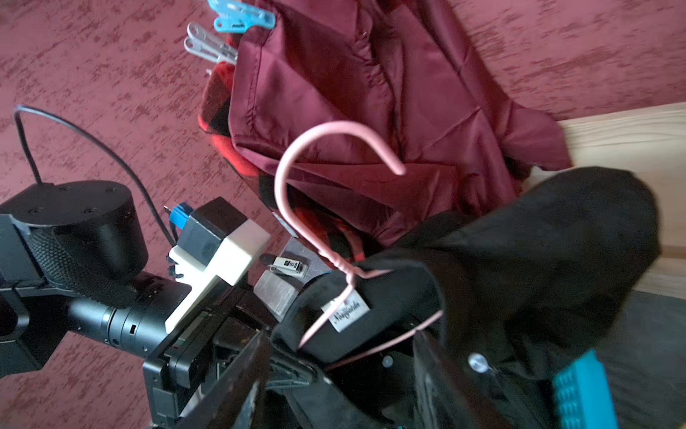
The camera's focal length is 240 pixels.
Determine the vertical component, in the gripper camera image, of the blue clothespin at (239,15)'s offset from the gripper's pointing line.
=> Up: 0.14 meters
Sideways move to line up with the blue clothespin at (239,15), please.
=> Left: 0.09 meters
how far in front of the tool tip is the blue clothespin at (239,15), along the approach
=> 0.21 meters
